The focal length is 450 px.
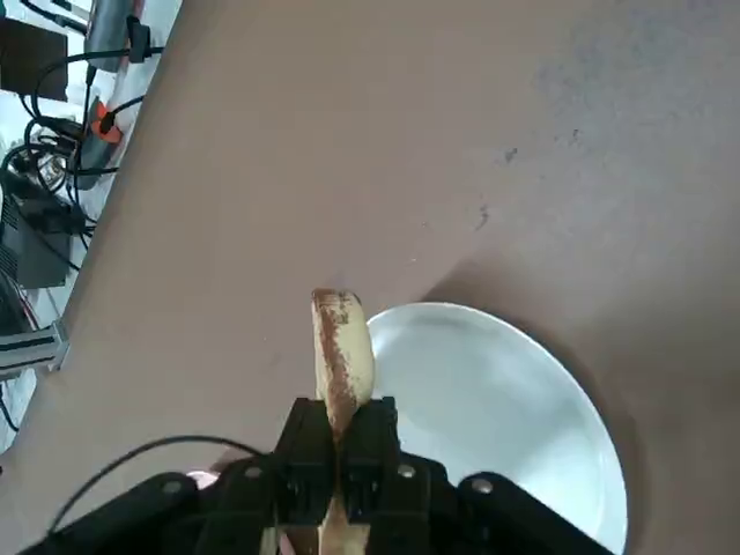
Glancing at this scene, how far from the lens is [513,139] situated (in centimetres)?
23.0

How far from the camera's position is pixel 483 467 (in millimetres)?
249

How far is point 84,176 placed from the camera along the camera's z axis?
1.726 feet

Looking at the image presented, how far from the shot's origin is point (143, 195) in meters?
0.47

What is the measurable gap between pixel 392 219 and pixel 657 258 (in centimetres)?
14.4

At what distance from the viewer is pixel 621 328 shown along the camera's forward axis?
0.21 meters

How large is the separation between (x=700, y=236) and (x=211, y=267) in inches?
14.18

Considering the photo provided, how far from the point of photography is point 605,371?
214mm

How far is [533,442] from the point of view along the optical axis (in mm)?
232

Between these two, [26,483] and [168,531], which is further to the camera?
[26,483]

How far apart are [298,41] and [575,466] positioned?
1.041ft

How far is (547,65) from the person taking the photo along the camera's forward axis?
217 millimetres

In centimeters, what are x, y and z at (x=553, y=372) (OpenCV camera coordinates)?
(8.8, 4.4, 21.8)

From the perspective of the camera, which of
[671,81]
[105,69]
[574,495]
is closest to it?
[671,81]

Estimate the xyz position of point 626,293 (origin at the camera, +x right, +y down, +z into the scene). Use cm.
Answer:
(11.7, 0.5, 20.6)

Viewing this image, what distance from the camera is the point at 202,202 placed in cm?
40.4

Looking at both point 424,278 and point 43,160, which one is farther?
point 43,160

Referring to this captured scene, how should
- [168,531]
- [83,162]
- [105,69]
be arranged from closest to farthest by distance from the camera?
[168,531] → [105,69] → [83,162]

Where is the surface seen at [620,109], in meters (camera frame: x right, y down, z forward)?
(0.111, -0.078, 0.200)

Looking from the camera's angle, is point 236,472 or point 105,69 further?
point 105,69

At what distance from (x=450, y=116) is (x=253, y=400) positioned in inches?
11.00

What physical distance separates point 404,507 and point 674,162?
18.6 centimetres

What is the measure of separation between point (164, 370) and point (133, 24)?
347mm
